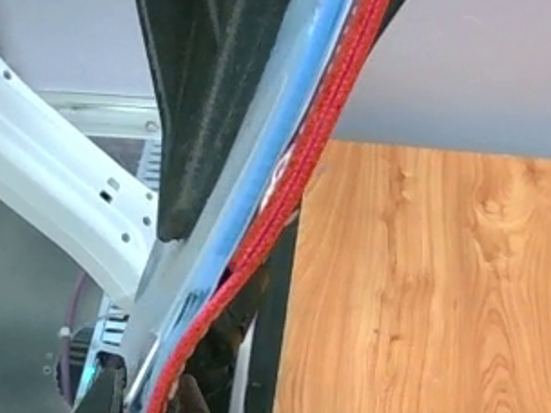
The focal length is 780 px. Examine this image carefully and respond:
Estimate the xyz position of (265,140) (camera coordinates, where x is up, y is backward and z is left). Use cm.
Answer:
(0.9, -11.7, 0.2)

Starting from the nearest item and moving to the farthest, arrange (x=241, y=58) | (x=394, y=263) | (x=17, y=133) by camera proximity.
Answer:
1. (x=241, y=58)
2. (x=17, y=133)
3. (x=394, y=263)

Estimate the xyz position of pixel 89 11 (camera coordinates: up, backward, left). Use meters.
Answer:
(0.179, -0.727, 0.173)

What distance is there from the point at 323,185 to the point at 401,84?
12.0cm

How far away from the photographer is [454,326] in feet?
2.082

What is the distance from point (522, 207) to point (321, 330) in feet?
0.736

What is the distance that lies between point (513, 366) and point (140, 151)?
386 millimetres

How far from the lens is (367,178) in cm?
74.3

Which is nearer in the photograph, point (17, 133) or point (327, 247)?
point (17, 133)

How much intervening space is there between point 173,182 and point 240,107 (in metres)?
0.019

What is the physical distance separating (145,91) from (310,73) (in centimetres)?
70.0

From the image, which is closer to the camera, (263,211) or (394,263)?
(263,211)

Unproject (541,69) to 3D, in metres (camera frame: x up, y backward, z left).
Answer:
(0.118, -0.732, -0.230)

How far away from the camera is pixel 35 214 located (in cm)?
44.1

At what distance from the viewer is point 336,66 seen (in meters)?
0.107

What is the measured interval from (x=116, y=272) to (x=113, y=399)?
0.341 metres

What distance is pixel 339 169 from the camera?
2.447 feet

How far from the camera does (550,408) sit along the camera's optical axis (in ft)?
1.933

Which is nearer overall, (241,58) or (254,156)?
(254,156)

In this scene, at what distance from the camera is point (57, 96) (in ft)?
2.594

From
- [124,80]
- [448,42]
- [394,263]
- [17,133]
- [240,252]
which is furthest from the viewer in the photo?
[124,80]

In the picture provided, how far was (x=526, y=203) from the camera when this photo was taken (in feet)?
2.373

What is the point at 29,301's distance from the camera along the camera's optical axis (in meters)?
0.631
